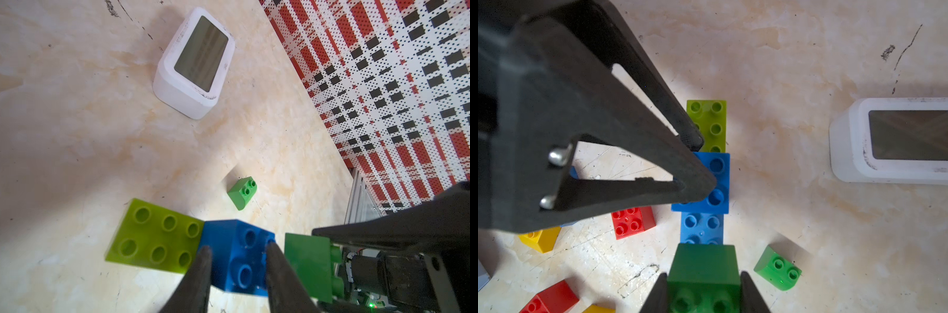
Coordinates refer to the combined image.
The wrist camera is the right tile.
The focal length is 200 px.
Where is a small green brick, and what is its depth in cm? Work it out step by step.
Location: (778, 271)
Endpoints: (768, 281), (785, 258)
Size in the image = √((785 - 768)² + (281 - 258)²) = 29 px
True size ≈ 2.9 cm
Depth = focal length · true size / size in the image = 200 · 2.9 / 29 = 20.0 cm
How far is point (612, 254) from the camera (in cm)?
24.4
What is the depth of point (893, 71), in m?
0.24
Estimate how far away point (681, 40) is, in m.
0.27
